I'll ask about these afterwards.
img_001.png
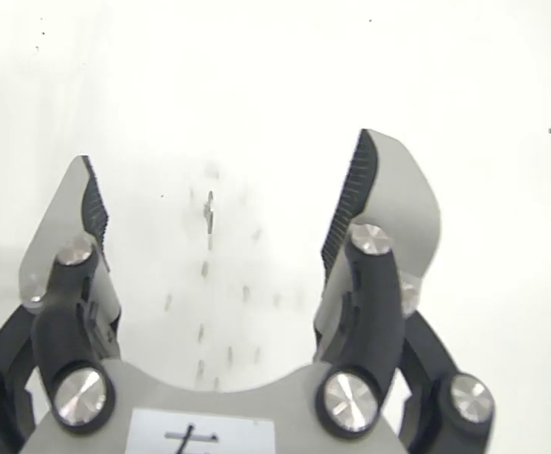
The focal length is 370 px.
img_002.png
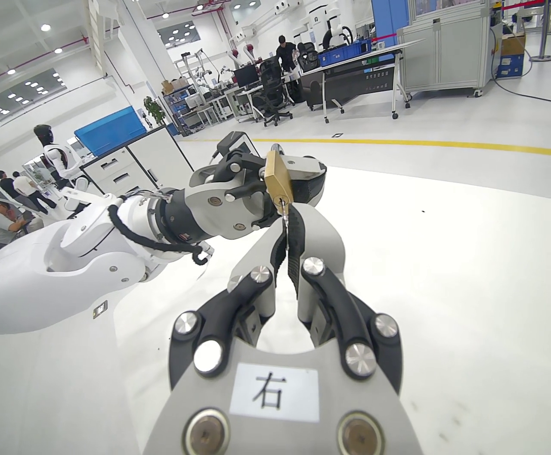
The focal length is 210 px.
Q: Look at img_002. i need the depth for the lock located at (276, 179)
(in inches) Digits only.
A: 5.7
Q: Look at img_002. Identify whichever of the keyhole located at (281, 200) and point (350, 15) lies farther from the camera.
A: point (350, 15)
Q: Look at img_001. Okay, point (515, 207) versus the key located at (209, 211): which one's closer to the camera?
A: key located at (209, 211)
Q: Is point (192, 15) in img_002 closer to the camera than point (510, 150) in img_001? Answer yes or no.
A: no
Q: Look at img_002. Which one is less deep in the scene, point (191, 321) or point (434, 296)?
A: point (191, 321)
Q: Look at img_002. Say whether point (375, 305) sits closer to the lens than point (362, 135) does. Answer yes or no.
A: yes
